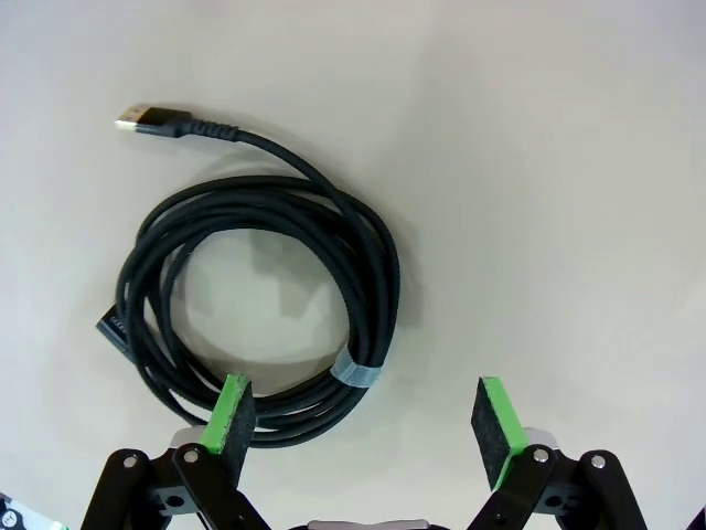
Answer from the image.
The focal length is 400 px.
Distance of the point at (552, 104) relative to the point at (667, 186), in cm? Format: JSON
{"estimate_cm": 7.2}
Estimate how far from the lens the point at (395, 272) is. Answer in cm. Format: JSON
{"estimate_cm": 16.3}
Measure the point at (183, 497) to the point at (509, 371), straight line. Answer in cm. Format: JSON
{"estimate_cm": 15.9}
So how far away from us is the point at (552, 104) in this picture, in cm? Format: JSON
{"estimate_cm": 13.8}
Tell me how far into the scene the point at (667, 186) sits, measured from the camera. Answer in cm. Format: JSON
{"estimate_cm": 14.4}
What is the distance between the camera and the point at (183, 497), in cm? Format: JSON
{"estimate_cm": 8.7}
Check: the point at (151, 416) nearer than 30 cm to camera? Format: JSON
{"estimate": true}
